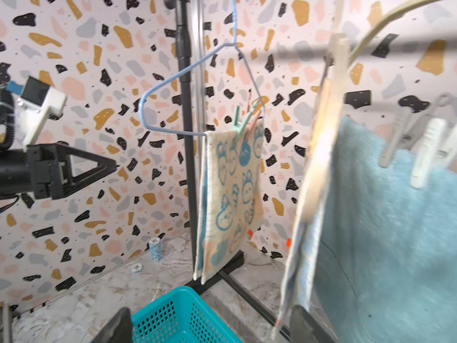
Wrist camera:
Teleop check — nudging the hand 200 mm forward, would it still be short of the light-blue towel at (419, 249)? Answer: No
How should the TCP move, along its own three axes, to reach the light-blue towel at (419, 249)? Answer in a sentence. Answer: Using the gripper's own axes, the move from the fingertips to the light-blue towel at (419, 249) is 187 mm to the right, 51 mm down and 100 mm forward.
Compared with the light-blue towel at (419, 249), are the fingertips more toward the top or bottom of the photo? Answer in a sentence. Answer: The fingertips are closer to the bottom edge than the light-blue towel at (419, 249).
